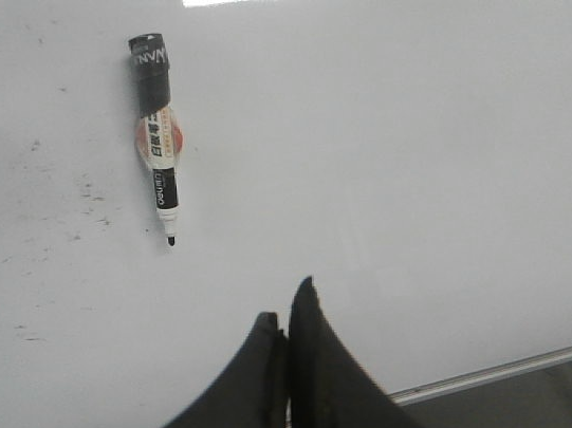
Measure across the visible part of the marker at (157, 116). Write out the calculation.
Real size ≈ 13.2 cm
Endpoints: (151, 33), (166, 236)
Size in the image = sqrt((166 - 151)^2 + (236 - 33)^2) = 204 px
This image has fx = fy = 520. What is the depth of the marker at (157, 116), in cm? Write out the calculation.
Distance = focal length * real size / size in the image = 520 * 13.2 / 204 = 33.6 cm
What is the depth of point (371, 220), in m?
0.414
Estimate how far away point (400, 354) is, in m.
0.469
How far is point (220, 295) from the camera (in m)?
0.409
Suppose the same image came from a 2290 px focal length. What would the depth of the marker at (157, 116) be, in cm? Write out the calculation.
Distance = focal length * real size / size in the image = 2290 * 13.2 / 204 = 148.2 cm
